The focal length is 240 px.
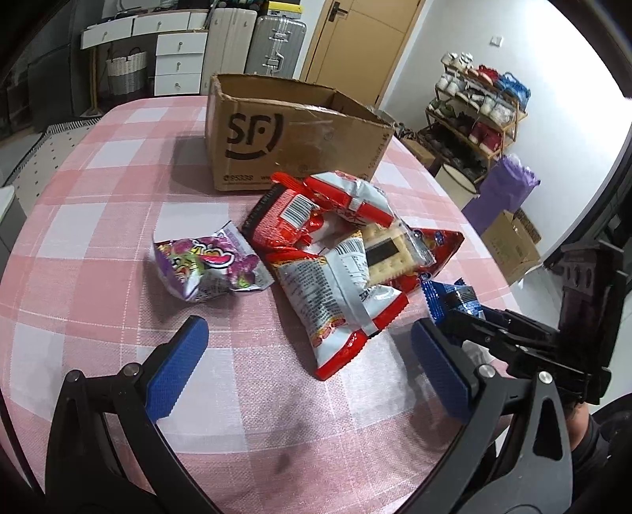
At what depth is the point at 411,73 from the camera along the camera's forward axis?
8.072 feet

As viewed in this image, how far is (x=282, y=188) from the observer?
0.248 meters

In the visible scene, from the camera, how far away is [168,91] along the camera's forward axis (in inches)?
55.60

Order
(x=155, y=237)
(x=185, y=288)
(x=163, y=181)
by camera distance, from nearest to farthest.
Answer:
1. (x=185, y=288)
2. (x=155, y=237)
3. (x=163, y=181)

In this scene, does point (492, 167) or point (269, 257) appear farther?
point (492, 167)

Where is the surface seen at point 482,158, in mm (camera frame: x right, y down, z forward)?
(1544, -835, 1651)

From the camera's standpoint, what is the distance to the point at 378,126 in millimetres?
292

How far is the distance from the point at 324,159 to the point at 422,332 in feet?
0.881

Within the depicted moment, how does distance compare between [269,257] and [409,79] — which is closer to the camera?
[269,257]

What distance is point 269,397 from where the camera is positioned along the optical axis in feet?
0.527

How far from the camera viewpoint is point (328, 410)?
0.166 meters

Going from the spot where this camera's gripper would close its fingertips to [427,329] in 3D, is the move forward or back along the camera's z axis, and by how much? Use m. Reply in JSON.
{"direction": "back", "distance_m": 0.036}

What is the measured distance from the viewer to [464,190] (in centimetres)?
130.7

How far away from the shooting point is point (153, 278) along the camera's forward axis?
19.0 cm

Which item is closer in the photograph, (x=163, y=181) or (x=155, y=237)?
(x=155, y=237)

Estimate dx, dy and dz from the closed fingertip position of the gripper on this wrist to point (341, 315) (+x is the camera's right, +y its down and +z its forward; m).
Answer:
(0.025, 0.016, 0.058)

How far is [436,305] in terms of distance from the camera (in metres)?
0.190

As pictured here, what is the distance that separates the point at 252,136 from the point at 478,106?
88.80 inches

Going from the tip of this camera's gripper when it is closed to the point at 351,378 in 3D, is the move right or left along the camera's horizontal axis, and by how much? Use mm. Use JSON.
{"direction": "right", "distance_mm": 36}

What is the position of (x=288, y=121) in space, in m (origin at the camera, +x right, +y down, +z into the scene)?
(-0.024, -0.151, 0.252)

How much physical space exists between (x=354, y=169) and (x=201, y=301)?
0.271m

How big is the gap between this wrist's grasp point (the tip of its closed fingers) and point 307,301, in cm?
6.3

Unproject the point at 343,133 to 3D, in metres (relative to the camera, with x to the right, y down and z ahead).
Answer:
(0.044, -0.154, 0.288)

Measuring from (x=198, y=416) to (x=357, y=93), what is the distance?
3622 millimetres

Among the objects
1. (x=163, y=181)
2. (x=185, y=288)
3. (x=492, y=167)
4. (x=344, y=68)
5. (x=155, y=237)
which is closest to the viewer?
(x=185, y=288)

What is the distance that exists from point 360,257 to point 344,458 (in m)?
0.176

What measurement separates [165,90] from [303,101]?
1.863m
